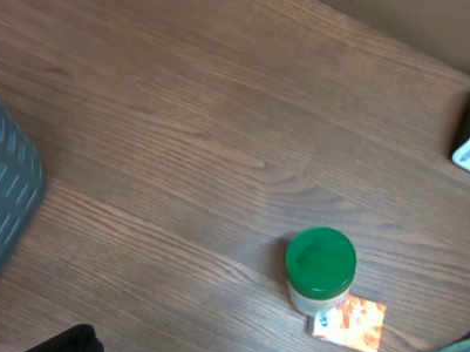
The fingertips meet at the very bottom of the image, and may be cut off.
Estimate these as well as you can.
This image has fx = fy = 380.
Depth-wise, along the approach, the orange packet lies in front of the fingers by 9.5 in.
The orange packet is positioned to the gripper's right.
The green-lidded jar lies to the gripper's right.
